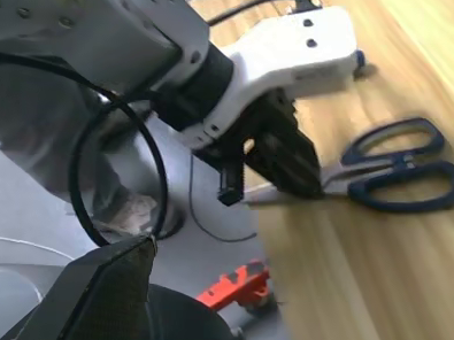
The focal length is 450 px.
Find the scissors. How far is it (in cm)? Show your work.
Position in the image: (360, 172)
Endpoints: (321, 181), (443, 160)
Size in pixels = sqrt((443 - 321)^2 + (181 - 160)^2) = 124 px
Physical size: about 9.4 cm
Depth = focal length * physical size / size in pixels = 450 * 9.4 / 124 = 34.1 cm
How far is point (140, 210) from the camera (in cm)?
107.2
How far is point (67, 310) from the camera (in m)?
0.07
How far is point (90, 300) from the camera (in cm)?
7.1
